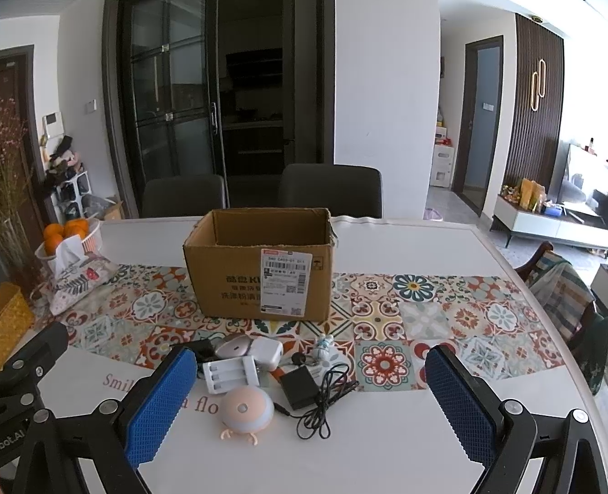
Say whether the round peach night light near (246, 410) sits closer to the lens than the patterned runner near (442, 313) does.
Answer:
yes
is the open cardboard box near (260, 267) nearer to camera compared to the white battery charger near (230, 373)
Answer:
no
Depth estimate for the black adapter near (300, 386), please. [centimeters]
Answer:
34 cm
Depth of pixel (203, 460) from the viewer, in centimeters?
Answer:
26 cm
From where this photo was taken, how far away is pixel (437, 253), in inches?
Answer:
27 in
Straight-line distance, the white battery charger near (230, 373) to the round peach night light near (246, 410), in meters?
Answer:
0.07 m
